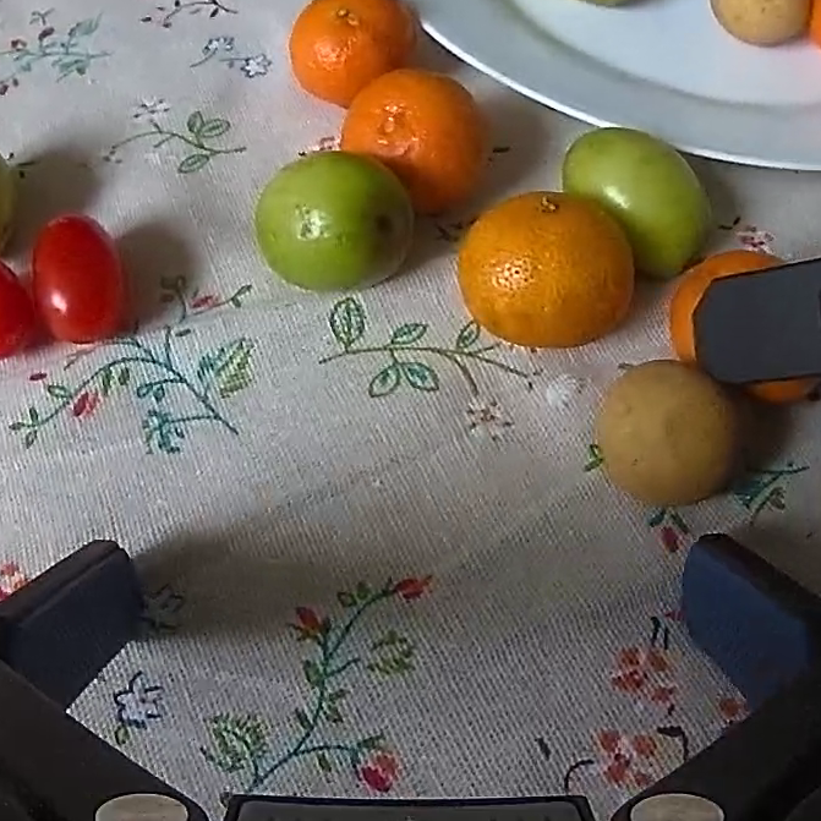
Is the 70 millimeters opening of the gripper wide enough for the green fruit at 332,217? Yes.
Tell me whether the orange at 542,266 is left or right of the green fruit at 332,217 in the image. right
Is the orange at 542,266 less than 60 millimeters wide from edge to edge? Yes.
